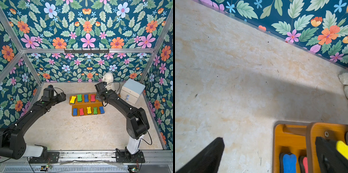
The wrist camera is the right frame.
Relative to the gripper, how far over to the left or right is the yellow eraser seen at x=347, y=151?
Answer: 10.1 cm to the right
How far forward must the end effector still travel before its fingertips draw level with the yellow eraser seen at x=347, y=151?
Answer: 1.6 cm
